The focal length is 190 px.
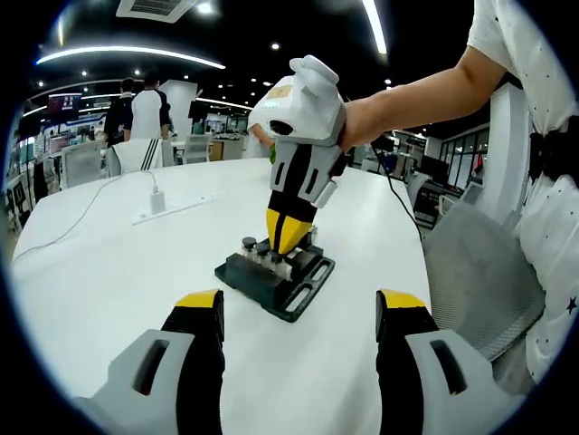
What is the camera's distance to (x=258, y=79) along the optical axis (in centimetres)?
475.0

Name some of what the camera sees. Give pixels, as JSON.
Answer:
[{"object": "glass vial", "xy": [251, 252]}]

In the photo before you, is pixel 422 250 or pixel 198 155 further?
pixel 198 155

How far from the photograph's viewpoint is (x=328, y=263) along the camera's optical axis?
31.7 centimetres

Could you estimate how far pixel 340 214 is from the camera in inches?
22.29

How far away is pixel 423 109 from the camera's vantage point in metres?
0.169

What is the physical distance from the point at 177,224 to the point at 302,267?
28.8cm

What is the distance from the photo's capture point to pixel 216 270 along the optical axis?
9.89 inches

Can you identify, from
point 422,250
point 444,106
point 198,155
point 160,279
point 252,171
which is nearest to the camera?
point 444,106

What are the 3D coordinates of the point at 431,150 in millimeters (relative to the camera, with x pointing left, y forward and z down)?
(-4752, 5305, -2145)

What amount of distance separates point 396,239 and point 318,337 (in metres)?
0.366

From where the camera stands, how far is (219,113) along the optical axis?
217.70 inches

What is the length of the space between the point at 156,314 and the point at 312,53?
4665 mm

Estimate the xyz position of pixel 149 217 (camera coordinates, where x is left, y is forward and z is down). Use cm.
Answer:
(35.0, 35.8, 1.3)

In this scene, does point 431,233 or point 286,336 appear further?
point 431,233

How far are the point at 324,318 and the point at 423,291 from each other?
19.9cm

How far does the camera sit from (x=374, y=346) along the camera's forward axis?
6.61 inches

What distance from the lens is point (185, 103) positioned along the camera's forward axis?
14.683 ft
